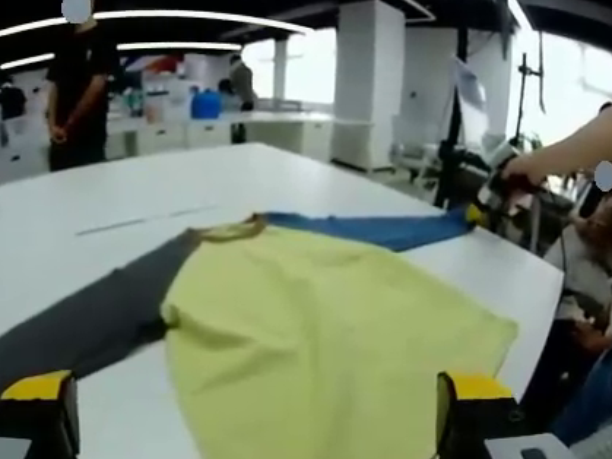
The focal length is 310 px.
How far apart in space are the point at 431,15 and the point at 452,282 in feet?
16.657

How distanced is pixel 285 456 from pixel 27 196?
0.876 m

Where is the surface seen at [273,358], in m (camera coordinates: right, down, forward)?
(-0.025, 0.110, 0.249)

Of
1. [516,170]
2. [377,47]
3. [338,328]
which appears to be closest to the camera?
[338,328]

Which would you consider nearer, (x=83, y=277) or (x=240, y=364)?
(x=240, y=364)

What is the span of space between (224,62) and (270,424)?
6648mm

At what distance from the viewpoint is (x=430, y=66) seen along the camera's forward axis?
13.410ft

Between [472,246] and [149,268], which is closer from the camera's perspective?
[149,268]

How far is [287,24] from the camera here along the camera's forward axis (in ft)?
15.372

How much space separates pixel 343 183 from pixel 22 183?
1.011 meters

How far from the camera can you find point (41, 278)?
0.297 meters

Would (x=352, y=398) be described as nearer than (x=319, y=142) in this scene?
Yes

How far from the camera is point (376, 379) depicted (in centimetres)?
24.1

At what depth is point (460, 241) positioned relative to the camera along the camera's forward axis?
0.542m

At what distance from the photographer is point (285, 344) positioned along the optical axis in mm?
266

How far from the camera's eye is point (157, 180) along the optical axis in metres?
0.709

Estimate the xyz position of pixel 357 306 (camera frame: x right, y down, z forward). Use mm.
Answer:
(58, 84, 335)

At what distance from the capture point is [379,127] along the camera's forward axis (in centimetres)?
419.8

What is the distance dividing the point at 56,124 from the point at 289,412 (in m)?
1.627

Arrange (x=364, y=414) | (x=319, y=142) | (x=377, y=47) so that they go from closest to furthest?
(x=364, y=414)
(x=319, y=142)
(x=377, y=47)

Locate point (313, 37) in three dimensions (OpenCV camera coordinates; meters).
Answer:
(0.265, -3.456, 4.845)

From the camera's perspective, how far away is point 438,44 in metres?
3.899

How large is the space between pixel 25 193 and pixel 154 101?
1914mm
